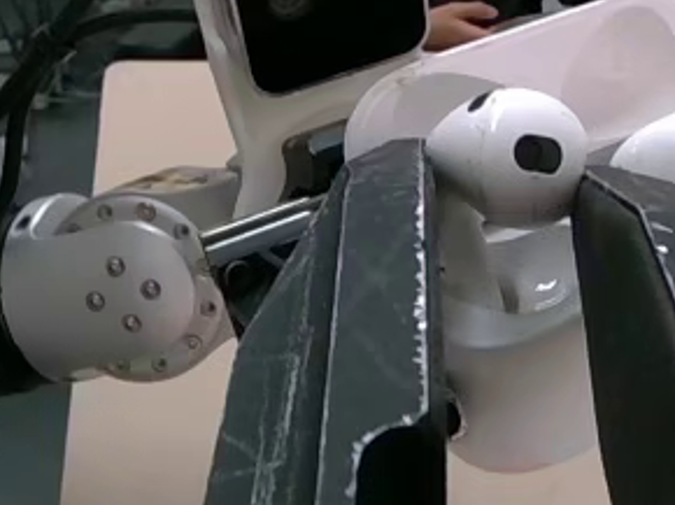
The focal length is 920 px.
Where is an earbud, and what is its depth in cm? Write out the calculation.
Pixel: (506, 154)
Edges: (459, 105), (568, 199)
Size in the image = √((568 − 459)² + (199 − 105)²) = 144 px
Real size ≈ 1.6 cm
Distance from the camera = focal length × real size ÷ size in the image = 920 × 1.6 ÷ 144 = 10.2 cm
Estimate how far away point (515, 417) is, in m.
0.121
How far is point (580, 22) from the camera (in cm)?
12.4
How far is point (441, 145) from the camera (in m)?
0.100
